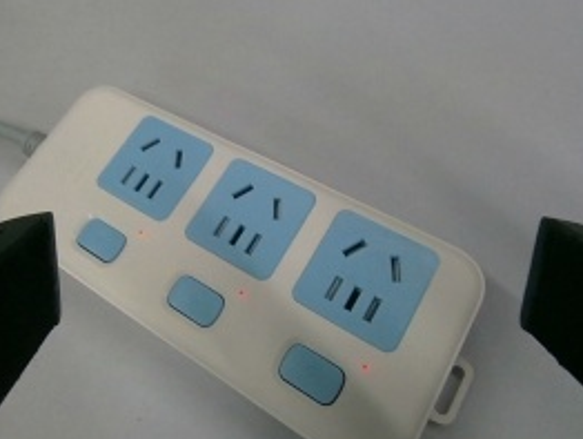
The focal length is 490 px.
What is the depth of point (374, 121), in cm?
20.0
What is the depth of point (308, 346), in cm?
14.1
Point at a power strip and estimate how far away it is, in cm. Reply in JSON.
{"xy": [248, 259], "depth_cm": 15.5}
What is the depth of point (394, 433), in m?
0.128
